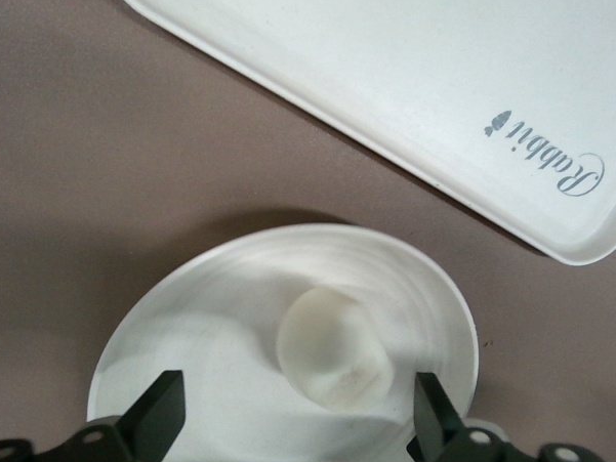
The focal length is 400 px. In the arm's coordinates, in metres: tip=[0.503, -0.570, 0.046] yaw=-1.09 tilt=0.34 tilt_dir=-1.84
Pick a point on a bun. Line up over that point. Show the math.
Bun: at (331, 347)
Spot straight below the gripper: (286, 353)
Offset right in the picture ≈ 0.020 m
Offset up in the picture ≈ 0.006 m
Picture right, in the arm's axes = (cos(yaw), sin(yaw)) = (cos(-1.09), sin(-1.09)) = (0.462, -0.887)
Picture up, in the arm's axes = (-sin(yaw), cos(yaw)) = (0.887, 0.462)
Move = offset right × picture right + offset up × picture up = 0.020 × (0.462, -0.887) + 0.006 × (0.887, 0.462) = (0.015, -0.015) m
New position = tip + move = (0.503, -0.570) + (0.015, -0.015) = (0.518, -0.585) m
Length of the move = √(0.015² + (-0.015)²) = 0.021 m
Lined up before the move (within 0.02 m)? 0.021 ≥ 0.02, so no
